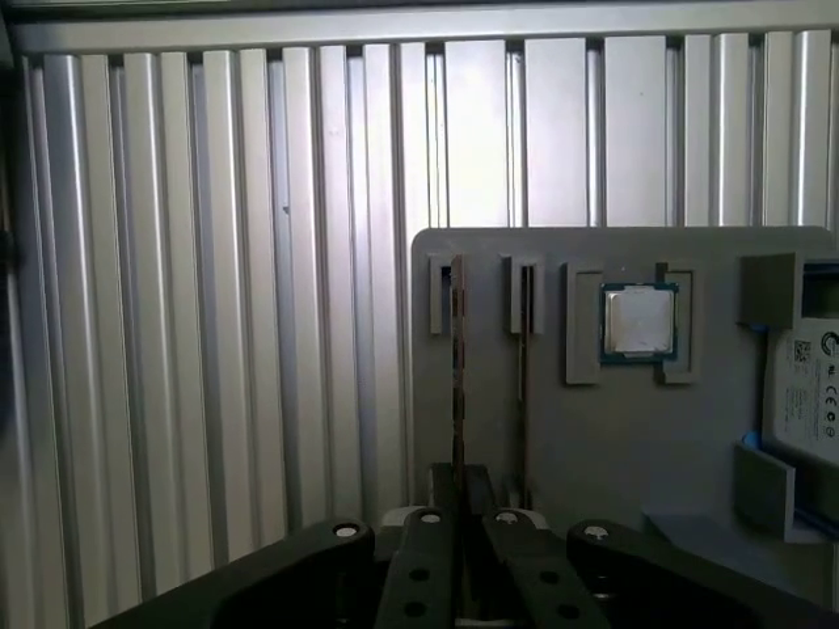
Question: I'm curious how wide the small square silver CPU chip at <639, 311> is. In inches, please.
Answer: 1.4 in

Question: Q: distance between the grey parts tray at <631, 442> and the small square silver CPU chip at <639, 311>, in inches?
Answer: 2.6 in

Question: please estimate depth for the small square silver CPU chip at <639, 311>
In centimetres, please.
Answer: 24.0 cm

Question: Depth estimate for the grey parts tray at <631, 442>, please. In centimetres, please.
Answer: 25.6 cm

